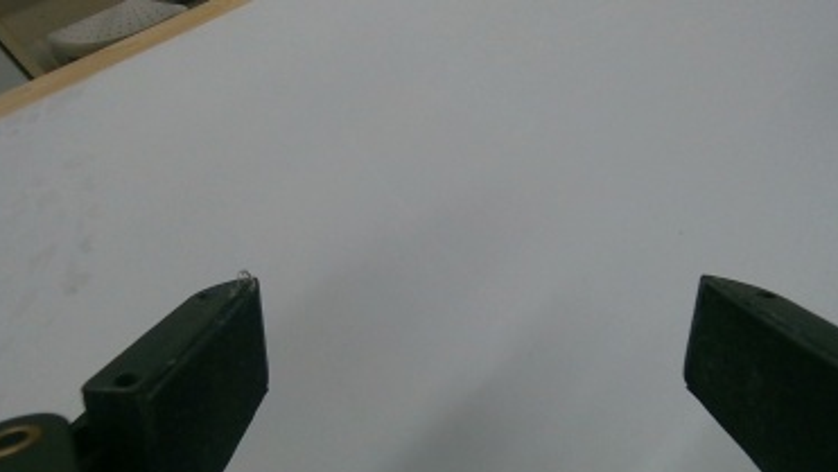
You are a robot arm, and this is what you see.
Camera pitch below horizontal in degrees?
49
